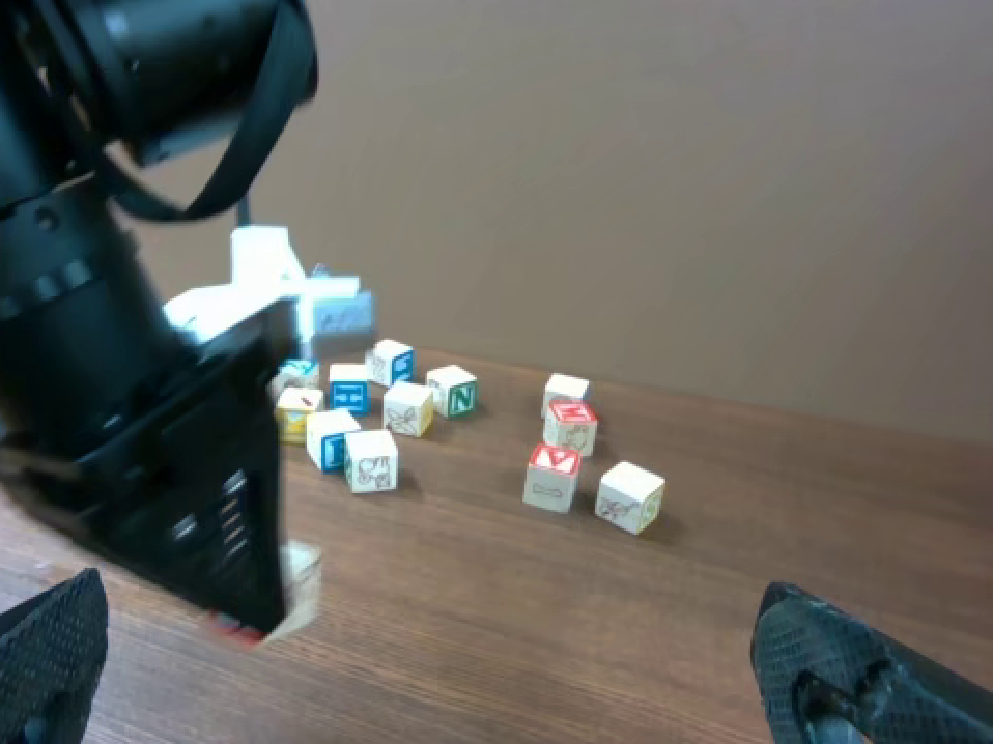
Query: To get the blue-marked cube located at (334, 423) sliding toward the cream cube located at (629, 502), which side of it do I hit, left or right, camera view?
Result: Left.
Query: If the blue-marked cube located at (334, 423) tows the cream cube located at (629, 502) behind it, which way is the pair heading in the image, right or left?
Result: Left.
